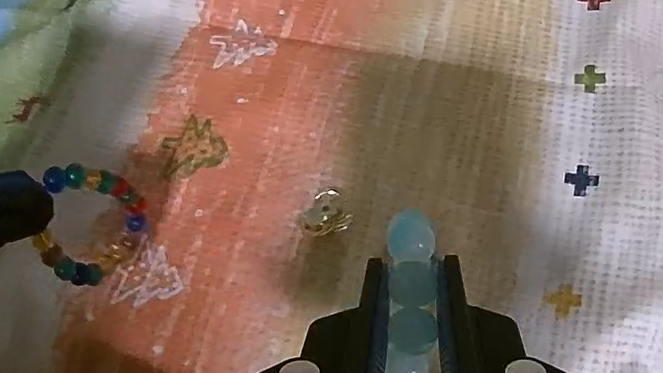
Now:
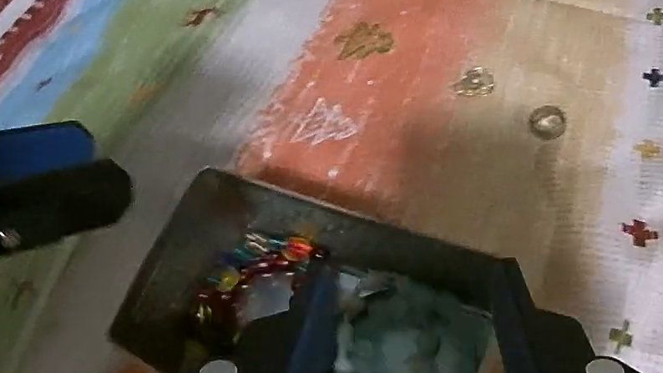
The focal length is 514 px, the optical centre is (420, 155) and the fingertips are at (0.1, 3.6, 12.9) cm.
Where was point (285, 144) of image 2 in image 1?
[106, 305]
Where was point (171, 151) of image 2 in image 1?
[0, 304]
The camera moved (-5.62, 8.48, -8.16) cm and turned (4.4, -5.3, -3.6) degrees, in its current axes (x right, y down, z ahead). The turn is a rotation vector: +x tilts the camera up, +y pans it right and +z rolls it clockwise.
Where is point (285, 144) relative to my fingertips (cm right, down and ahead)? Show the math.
In image 1: (106, 305)
Lens distortion: too large to triangulate
Depth by eye ≈ 29.3 cm
Right of the camera ≈ -7.9 cm
Down from the camera ≈ -0.6 cm
Offset = (right, down, depth) - fingertips = (-7.9, -0.6, 29.3) - (0.1, 3.6, 12.9) = (-8.0, -4.2, 16.4) cm
Is that point where the fingertips would close? no
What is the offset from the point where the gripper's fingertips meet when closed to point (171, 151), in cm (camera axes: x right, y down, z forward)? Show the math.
In image 1: (0, 304)
Lens distortion: too large to triangulate
Depth by eye ≈ 29.4 cm
Right of the camera ≈ -15.5 cm
Down from the camera ≈ -0.2 cm
Offset = (right, down, depth) - fingertips = (-15.5, -0.2, 29.4) - (0.1, 3.6, 12.9) = (-15.6, -3.8, 16.5) cm
Is that point where the fingertips would close? no
